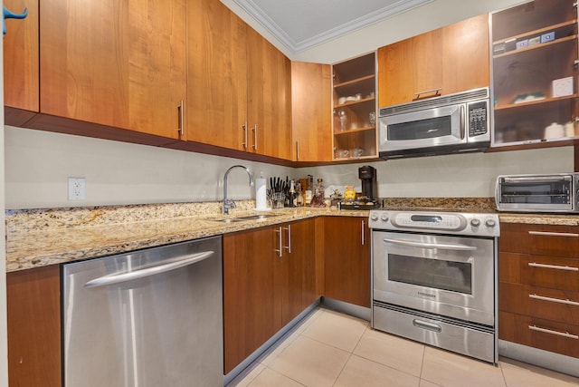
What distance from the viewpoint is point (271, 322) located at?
1.53 m

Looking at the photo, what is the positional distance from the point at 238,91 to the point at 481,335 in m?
2.27

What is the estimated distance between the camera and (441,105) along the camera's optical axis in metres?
1.81

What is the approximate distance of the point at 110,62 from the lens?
1056 mm

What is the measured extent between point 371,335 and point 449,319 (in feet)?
1.76

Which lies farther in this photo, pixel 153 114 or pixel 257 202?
pixel 257 202

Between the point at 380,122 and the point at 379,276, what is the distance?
1.29 metres

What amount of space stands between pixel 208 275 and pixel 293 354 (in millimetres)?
893

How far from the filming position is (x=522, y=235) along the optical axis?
1.39 m

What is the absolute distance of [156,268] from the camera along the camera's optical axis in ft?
3.02

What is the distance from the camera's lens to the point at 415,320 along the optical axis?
165cm

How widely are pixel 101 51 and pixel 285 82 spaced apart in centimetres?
151

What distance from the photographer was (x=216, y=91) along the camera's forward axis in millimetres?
1533

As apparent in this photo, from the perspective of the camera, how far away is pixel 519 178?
156 cm

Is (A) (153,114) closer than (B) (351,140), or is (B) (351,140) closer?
(A) (153,114)

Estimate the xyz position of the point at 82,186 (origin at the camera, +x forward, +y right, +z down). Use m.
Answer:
(1.24, -1.10, -0.04)

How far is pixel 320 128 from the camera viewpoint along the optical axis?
7.72 ft

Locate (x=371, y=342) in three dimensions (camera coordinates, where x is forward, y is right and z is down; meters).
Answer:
(1.66, 0.58, 1.06)

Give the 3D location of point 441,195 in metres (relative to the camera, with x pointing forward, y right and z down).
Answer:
(2.12, 1.38, 0.02)

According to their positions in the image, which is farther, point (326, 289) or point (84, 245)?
point (326, 289)

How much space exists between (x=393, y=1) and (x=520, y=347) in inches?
113

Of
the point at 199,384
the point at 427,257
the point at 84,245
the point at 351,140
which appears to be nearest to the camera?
the point at 84,245

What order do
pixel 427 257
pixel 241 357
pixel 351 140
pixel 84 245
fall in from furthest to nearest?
pixel 351 140
pixel 427 257
pixel 241 357
pixel 84 245
